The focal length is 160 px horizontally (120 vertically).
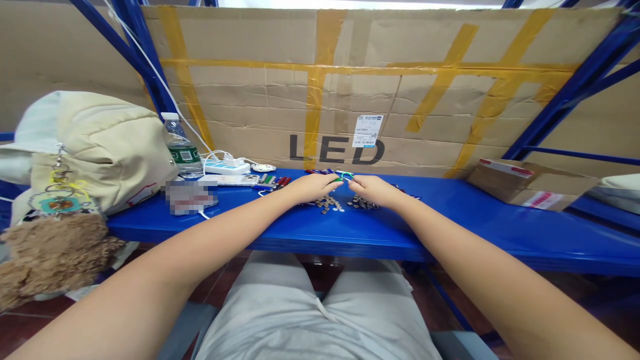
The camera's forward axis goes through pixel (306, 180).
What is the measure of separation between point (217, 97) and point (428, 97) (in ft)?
2.001

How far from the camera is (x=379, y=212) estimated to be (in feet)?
1.165

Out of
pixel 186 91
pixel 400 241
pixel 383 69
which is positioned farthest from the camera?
pixel 186 91

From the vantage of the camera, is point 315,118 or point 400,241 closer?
point 400,241

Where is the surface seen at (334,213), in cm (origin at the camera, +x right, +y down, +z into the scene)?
(5.8, 9.1, 33.2)

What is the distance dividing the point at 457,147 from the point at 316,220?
1.945 feet

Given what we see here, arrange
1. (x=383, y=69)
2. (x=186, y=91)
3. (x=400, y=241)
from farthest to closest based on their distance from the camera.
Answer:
(x=186, y=91) → (x=383, y=69) → (x=400, y=241)

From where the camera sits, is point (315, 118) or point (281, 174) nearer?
point (315, 118)

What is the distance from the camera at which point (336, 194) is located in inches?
15.67

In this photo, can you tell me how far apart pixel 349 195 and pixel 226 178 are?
13.44 inches

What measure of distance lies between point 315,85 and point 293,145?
0.232 meters

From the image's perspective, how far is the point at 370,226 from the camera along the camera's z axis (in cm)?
32.1

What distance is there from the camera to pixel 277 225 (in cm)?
28.5

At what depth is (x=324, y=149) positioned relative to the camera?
558mm

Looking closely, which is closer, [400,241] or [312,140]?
[400,241]

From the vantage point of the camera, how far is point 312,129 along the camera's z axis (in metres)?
0.519

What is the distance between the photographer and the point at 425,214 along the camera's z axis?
25.2 centimetres

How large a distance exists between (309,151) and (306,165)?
0.079 metres

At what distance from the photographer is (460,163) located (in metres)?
0.566

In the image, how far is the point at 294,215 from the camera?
0.313 m

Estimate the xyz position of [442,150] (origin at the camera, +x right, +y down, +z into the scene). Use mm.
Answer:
(463, -136, 538)

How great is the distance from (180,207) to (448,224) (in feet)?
1.603

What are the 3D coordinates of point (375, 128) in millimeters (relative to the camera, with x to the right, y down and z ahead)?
(218, -220, 501)
